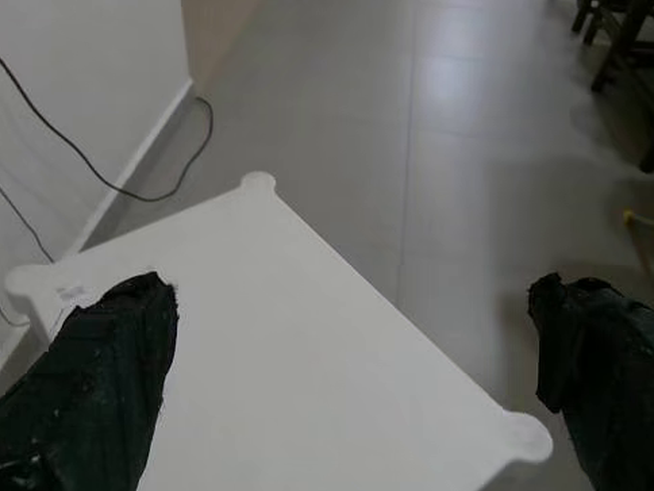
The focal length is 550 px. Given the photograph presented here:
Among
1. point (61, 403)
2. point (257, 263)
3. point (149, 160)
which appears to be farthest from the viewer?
point (149, 160)

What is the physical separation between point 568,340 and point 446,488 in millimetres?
458

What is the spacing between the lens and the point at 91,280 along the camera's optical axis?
635mm

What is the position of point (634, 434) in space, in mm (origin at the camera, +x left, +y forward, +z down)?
(-41, 76, 25)

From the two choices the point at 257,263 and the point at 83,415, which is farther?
the point at 257,263

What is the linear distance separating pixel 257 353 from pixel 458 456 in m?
0.222

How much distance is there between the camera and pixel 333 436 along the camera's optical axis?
0.523 metres

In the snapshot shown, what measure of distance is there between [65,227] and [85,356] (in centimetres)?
109.6

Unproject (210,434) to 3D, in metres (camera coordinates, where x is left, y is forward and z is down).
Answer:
(0.110, 0.514, 0.177)

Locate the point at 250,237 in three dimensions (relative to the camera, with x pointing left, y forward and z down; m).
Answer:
(0.100, 0.711, -0.010)

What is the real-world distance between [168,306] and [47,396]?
1.48 inches

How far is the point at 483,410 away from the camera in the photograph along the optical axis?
0.557m

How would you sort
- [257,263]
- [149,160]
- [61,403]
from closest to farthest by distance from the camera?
[61,403]
[257,263]
[149,160]

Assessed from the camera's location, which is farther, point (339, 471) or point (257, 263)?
point (257, 263)

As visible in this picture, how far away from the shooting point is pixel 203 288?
641mm

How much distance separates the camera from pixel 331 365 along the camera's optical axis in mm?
581

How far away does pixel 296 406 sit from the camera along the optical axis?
543 millimetres

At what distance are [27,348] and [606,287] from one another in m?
1.091

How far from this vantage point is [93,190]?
114.6 cm

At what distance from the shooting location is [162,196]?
4.328 feet

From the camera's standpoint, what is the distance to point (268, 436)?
518 mm

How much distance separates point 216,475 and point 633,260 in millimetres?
1137

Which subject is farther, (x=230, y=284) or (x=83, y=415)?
(x=230, y=284)
